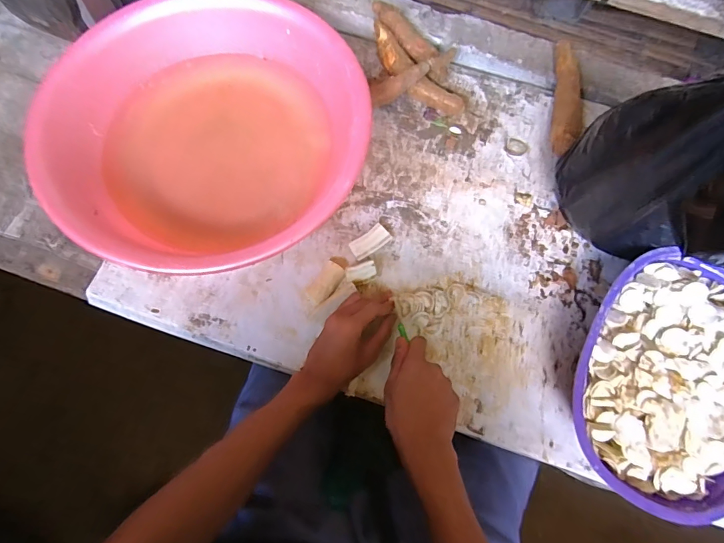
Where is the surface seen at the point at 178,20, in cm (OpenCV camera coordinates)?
(-26.6, -36.3, 59.3)

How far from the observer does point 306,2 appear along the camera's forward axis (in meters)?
0.708

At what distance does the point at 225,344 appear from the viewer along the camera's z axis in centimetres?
54.5

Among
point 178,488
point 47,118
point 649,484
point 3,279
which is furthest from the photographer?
point 3,279

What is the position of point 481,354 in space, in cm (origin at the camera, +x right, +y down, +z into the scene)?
(15.7, 10.9, 54.0)

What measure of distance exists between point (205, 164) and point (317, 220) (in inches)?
9.51

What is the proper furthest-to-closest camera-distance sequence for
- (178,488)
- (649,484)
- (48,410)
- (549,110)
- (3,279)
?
1. (3,279)
2. (48,410)
3. (549,110)
4. (649,484)
5. (178,488)

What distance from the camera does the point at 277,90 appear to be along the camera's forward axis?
628mm

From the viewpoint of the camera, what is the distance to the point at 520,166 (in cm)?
62.7

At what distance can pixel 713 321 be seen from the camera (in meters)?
0.486

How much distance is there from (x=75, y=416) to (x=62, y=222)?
0.760 meters

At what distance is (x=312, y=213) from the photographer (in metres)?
0.482

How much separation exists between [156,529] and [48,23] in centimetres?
75.3

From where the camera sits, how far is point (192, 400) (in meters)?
1.093

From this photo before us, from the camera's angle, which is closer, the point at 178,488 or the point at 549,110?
the point at 178,488

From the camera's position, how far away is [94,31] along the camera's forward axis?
1.854 ft

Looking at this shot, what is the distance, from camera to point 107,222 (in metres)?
0.526

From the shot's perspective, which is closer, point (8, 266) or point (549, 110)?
point (8, 266)

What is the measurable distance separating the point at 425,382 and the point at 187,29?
0.597 metres

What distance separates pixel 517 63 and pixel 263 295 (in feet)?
1.820

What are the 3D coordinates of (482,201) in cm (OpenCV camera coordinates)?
(17.8, -10.4, 60.8)

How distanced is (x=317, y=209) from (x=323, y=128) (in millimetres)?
173

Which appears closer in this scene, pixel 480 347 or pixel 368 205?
pixel 480 347
